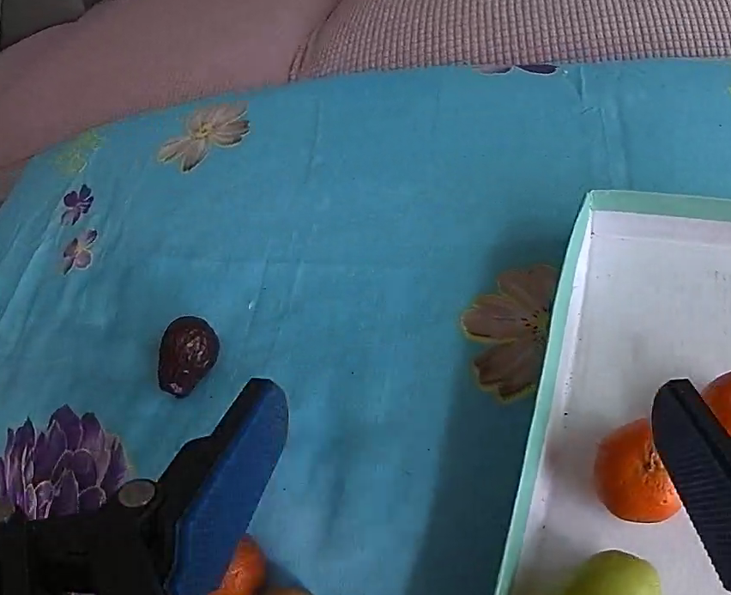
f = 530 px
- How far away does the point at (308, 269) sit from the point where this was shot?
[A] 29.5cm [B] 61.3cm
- A
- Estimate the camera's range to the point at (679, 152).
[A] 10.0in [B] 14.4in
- A
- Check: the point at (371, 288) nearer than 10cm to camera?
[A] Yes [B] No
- B
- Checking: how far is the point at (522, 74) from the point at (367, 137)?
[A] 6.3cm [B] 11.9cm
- B
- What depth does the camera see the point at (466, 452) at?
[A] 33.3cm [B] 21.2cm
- B
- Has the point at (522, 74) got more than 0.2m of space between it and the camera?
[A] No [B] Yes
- B
